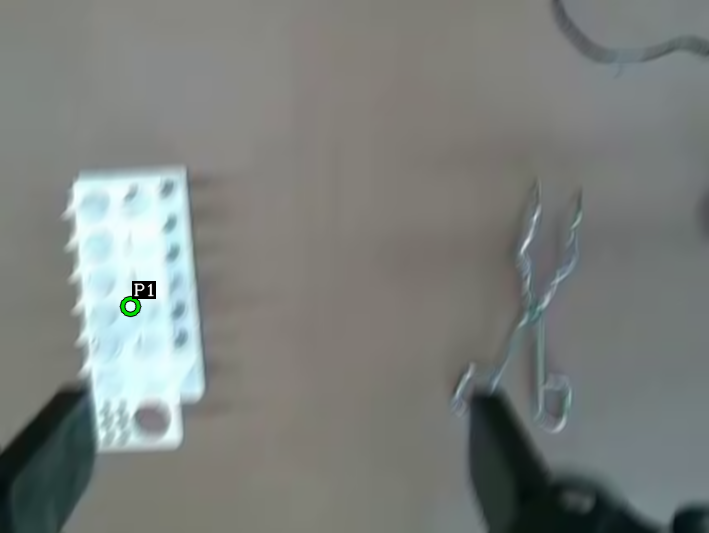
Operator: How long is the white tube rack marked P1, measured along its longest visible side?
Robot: Roughly 8.9 inches.
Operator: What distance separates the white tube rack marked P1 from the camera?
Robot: Roughly 20.3 inches.
